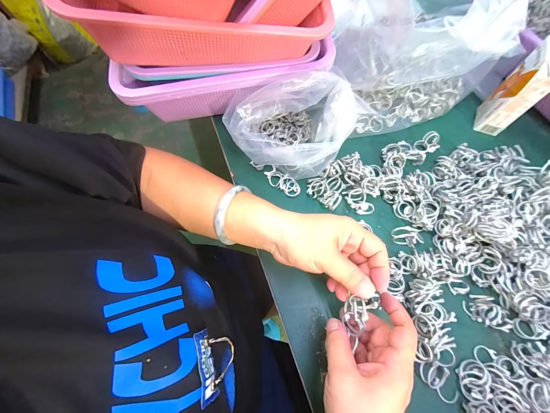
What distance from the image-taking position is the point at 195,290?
225mm

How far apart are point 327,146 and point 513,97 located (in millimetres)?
267

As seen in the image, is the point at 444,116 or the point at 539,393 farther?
the point at 444,116

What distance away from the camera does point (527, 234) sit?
11.78 inches

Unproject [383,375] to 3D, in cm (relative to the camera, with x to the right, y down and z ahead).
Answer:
(8.6, 13.5, 19.2)

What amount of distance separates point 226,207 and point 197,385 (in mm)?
150

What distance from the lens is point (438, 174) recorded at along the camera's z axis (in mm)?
347

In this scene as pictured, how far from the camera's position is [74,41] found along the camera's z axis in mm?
1261

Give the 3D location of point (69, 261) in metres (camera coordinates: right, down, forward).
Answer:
(-0.129, 0.034, 0.151)

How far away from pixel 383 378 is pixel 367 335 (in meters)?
0.06

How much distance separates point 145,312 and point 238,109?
0.26m

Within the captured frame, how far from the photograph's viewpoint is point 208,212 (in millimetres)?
253

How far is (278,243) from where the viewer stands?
23.0cm

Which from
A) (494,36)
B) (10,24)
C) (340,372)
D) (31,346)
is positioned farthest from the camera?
(10,24)

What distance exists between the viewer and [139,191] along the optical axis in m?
0.27

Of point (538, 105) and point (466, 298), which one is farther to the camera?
point (538, 105)

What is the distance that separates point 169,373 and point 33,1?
5.817ft

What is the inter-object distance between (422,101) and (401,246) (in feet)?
0.77

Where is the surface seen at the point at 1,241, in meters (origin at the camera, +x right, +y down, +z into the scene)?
(-0.149, 0.019, 0.131)

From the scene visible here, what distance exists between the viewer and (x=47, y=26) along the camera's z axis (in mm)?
1180

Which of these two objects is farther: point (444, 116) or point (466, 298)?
point (444, 116)

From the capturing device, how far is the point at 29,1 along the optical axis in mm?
1124

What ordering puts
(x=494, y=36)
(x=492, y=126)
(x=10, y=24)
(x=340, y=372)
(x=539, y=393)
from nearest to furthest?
(x=340, y=372), (x=539, y=393), (x=494, y=36), (x=492, y=126), (x=10, y=24)
